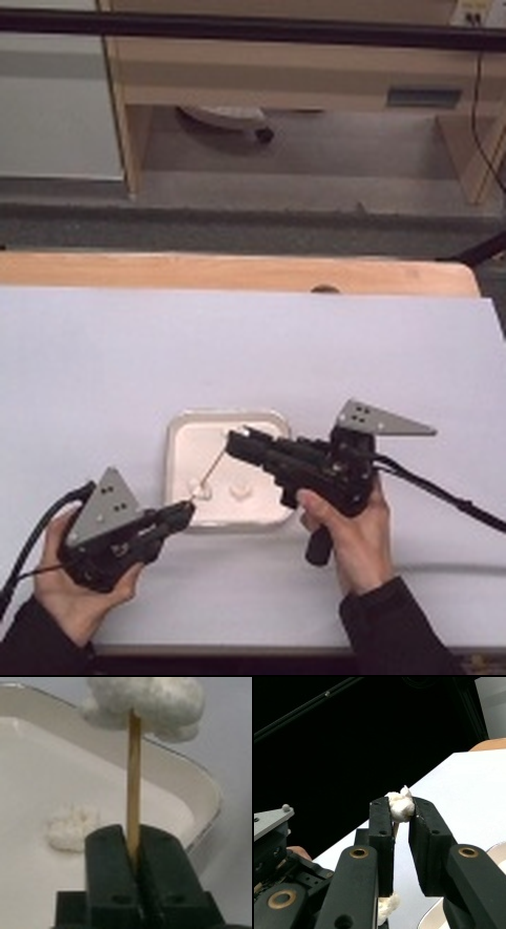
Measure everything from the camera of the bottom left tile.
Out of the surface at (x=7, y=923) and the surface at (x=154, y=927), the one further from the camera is the surface at (x=7, y=923).
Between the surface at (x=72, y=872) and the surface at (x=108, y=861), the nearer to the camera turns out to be the surface at (x=108, y=861).
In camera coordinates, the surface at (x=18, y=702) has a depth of 10.5 in.
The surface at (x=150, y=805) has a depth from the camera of 9.0 in.
